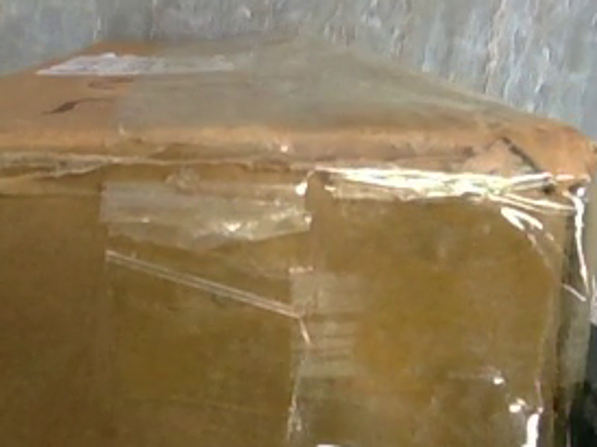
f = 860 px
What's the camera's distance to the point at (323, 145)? About 0.077 metres.
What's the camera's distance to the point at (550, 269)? About 0.082 metres.
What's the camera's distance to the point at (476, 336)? About 0.082 metres.
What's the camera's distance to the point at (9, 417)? About 0.079 metres.
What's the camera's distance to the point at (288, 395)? About 0.080 metres.
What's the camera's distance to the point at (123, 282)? About 0.075 metres.
